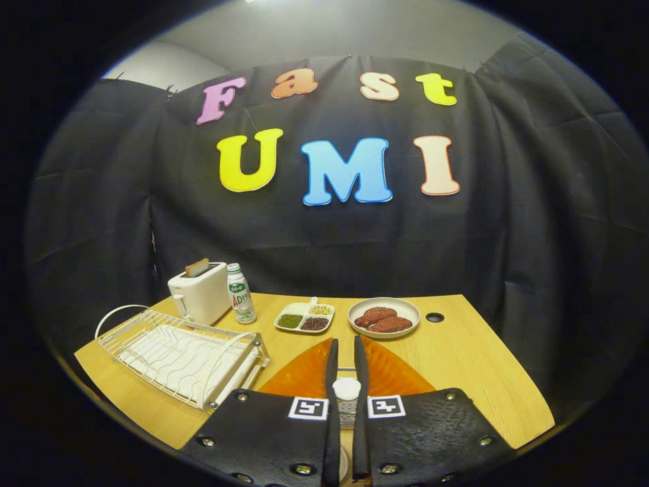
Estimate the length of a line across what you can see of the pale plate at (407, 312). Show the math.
Real size ≈ 19.7 cm
Edges: (348, 317), (420, 317)
Apparent size = 420 - 348 = 72 px
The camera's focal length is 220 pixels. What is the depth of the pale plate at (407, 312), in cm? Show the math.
Distance from the camera = focal length · real size / apparent size = 220 · 19.7 / 72 = 60.2 cm
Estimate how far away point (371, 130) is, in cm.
73.9
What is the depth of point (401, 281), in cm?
85.7
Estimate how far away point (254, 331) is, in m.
0.526
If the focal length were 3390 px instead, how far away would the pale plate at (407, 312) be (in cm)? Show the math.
Distance from the camera = focal length · real size / apparent size = 3390 · 19.7 / 72 = 927.5 cm
